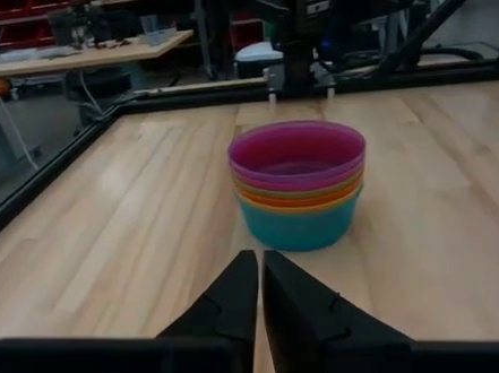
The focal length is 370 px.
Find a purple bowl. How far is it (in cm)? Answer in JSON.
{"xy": [297, 150], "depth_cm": 37.3}
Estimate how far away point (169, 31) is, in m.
2.34
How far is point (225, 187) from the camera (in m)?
0.45
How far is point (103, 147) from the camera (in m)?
0.63
